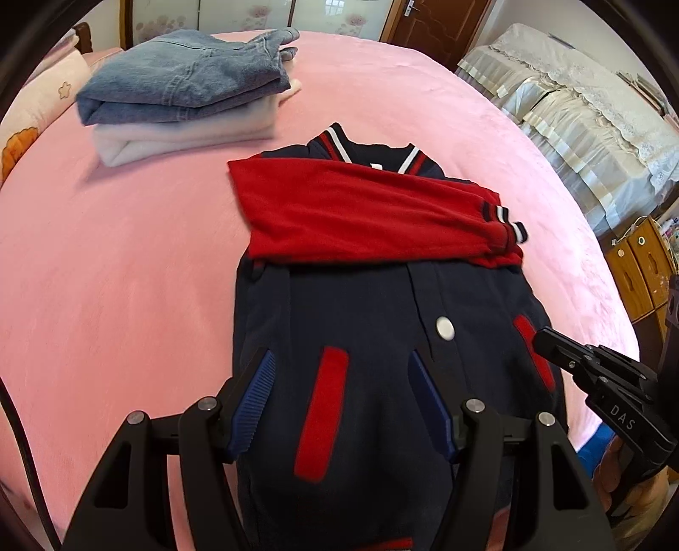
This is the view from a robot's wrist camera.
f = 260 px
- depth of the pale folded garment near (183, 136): 22.5cm.
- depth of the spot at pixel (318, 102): 34.3cm.
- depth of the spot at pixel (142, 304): 15.4cm.
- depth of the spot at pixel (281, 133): 27.8cm.
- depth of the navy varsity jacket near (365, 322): 17.6cm.
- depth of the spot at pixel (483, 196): 27.2cm.
